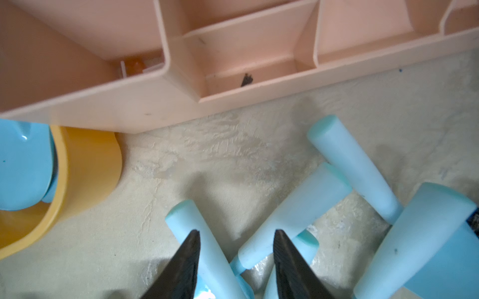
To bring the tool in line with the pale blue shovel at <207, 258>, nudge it left.
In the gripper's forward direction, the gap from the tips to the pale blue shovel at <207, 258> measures two centimetres.
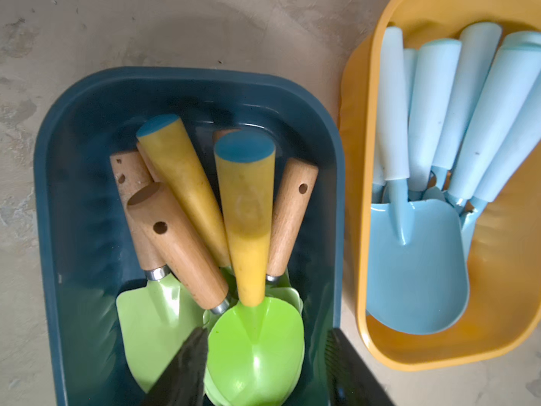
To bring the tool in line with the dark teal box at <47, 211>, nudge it left.
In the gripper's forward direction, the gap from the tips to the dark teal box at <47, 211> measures five centimetres.
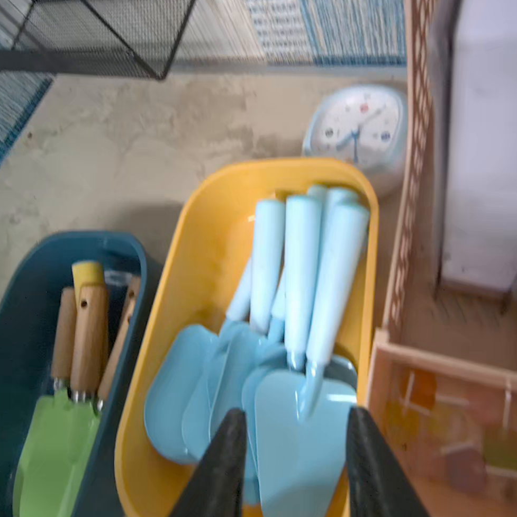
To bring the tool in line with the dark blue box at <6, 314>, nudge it left.
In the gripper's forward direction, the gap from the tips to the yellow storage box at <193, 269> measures twenty centimetres.
